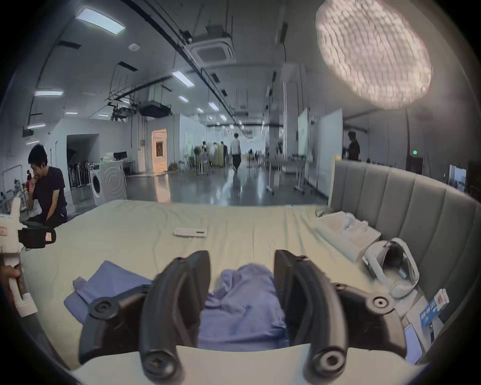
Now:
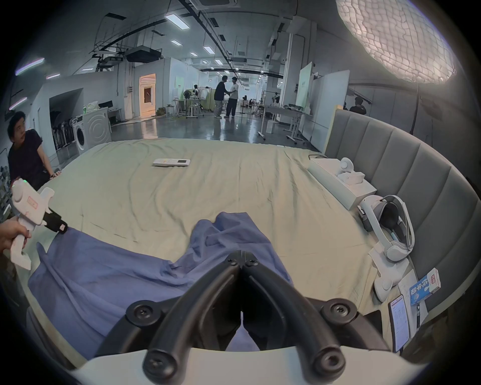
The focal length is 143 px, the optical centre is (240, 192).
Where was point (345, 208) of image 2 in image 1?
[351, 261]
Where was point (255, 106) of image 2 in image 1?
[261, 159]
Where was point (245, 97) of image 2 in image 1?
[250, 151]
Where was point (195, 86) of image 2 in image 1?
[203, 143]
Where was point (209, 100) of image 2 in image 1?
[217, 156]
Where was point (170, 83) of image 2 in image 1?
[180, 140]
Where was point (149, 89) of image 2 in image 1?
[160, 143]
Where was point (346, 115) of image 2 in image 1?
[345, 165]
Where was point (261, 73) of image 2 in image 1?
[263, 124]
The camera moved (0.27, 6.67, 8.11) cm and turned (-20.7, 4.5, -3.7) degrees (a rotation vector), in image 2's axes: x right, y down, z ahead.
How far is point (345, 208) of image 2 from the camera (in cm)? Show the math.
In image 1: (351, 261)
Lens distortion: too large to triangulate
Depth: about 41.5 cm
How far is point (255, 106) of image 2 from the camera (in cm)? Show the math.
In image 1: (261, 159)
Lens distortion: too large to triangulate
Depth: about 557.0 cm
